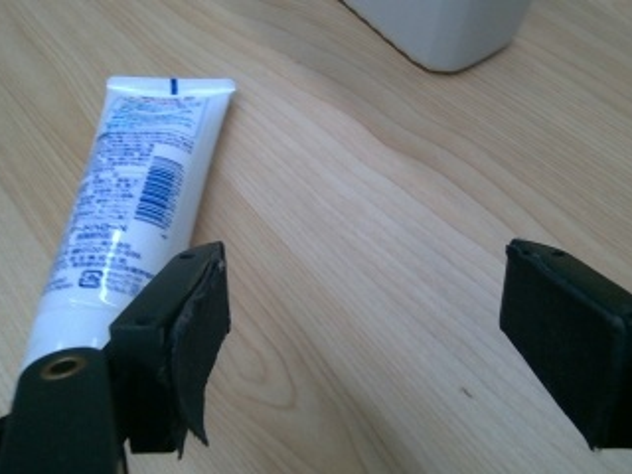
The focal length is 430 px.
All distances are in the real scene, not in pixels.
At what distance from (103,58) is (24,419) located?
22.8 centimetres

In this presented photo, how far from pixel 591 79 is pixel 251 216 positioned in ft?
0.644

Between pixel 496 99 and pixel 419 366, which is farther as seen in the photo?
pixel 496 99

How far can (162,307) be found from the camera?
0.227 ft

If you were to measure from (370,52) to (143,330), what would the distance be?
0.704 ft

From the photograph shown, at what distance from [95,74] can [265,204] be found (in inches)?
4.86

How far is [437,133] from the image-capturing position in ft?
0.682

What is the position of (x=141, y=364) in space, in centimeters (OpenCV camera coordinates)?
(-2.6, 1.9, 6.4)

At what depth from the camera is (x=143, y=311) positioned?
0.223 feet

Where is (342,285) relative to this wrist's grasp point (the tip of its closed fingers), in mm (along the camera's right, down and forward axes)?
(-2, 13, 59)

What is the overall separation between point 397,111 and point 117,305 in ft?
0.506

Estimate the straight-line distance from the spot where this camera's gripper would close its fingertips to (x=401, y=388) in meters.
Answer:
0.066

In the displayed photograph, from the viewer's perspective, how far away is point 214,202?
0.189 metres

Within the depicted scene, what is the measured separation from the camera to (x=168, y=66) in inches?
9.04

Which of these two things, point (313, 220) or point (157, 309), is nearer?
point (157, 309)

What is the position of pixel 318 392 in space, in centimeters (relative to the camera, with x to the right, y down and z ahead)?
(0.1, 5.5, 15.3)

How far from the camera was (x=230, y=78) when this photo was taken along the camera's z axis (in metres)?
0.225

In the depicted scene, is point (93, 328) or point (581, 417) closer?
point (581, 417)

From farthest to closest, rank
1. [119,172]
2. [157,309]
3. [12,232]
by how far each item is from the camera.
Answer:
[12,232] → [119,172] → [157,309]

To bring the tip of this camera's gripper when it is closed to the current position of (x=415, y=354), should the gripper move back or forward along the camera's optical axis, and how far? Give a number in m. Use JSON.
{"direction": "forward", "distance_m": 0.047}

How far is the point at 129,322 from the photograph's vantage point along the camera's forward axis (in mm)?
64

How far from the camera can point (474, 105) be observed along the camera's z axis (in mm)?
217

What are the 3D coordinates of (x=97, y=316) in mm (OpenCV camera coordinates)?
(-70, 26, 140)

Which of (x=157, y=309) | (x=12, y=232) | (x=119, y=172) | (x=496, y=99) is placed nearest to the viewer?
(x=157, y=309)

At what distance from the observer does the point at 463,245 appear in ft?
0.588

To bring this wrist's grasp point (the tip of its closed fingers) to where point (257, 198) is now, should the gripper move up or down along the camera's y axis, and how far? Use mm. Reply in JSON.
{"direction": "up", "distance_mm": 23}

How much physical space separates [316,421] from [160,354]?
99mm
